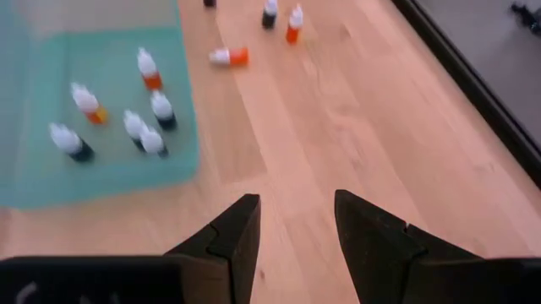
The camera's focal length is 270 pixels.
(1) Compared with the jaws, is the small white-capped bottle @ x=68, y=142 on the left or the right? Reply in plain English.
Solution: The small white-capped bottle @ x=68, y=142? left.
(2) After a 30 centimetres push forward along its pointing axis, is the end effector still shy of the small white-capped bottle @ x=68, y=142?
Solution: No
